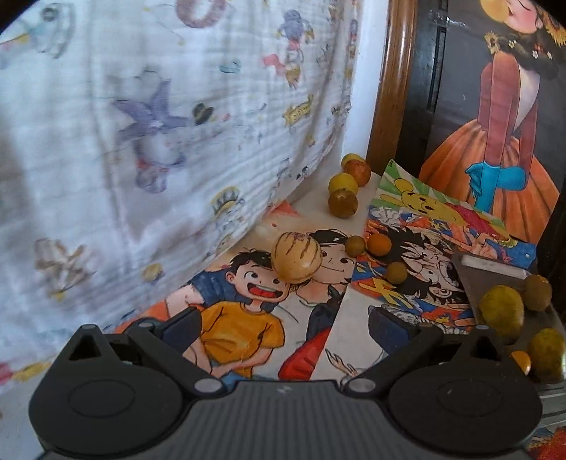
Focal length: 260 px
If I'm looking through this camera, how far away is the metal tray at (495, 267)?
Answer: 33.0 cm
The striped melon-like fruit at (296, 257) or the printed cloth at (177, 123), farther from camera?
Answer: the striped melon-like fruit
Who's closer to the camera, pixel (330, 167) or pixel (273, 285)?
Answer: pixel (273, 285)
Please tell me the depth of pixel (394, 233) as seen from the camera.
Answer: 39.9 cm
Can you tell me which is farther away, pixel (111, 83) or pixel (117, 422)?
Answer: pixel (111, 83)
I need to know: is pixel (155, 368) over 5.5 cm from the camera? Reply YES or NO.
Answer: YES
What's the depth to pixel (279, 300)?
Answer: 24.8 cm
